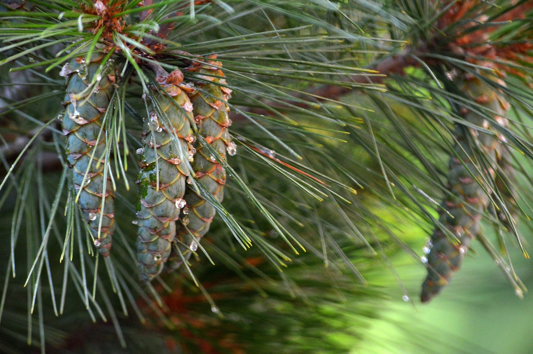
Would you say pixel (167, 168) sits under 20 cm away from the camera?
No.
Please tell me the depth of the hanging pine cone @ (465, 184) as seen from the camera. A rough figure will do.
34 cm.
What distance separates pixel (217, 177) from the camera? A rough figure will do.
30 cm.
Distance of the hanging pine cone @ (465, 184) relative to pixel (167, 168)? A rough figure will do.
15 cm.
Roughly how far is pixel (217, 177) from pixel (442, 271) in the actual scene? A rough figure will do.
13 cm.
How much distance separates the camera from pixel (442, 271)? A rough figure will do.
34 cm.
